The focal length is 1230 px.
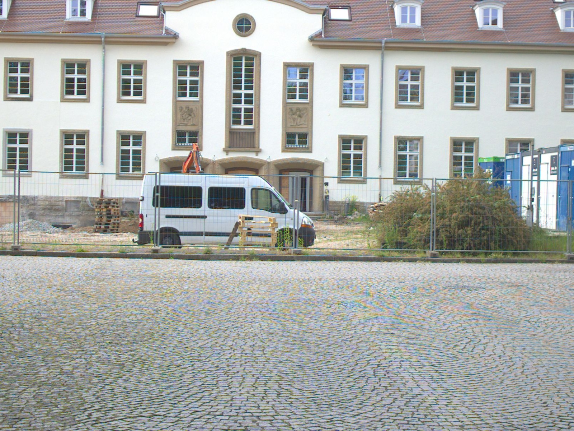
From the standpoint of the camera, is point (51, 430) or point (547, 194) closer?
point (51, 430)

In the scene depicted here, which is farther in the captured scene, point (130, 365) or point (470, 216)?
point (470, 216)

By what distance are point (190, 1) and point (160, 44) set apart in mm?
2736

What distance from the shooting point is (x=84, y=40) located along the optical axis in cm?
6470

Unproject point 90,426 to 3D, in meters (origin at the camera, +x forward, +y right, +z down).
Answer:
(7.97, -1.28, 1.36)

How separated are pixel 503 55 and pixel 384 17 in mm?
6701

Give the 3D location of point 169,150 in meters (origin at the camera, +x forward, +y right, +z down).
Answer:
(64.90, -6.20, -3.40)

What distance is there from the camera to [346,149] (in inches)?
2564

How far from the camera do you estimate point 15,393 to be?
9.39 metres

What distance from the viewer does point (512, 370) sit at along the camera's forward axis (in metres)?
10.9

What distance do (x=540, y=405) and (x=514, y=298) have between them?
31.6ft

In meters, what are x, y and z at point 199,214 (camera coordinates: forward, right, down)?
(36.56, -2.60, -0.04)

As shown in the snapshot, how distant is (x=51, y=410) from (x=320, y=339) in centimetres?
448

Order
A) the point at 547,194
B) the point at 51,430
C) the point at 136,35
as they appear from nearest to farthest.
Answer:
the point at 51,430, the point at 547,194, the point at 136,35

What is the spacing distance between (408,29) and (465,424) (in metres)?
58.2

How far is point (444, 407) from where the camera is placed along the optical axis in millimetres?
8843

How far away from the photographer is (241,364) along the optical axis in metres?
10.7

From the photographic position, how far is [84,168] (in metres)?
64.8

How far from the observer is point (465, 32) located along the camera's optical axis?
2566 inches

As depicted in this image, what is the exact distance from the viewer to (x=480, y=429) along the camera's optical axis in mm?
8068

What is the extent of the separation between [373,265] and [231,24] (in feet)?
135

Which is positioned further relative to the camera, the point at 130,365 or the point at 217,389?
the point at 130,365

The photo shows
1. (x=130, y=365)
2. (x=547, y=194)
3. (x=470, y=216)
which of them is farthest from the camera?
(x=547, y=194)
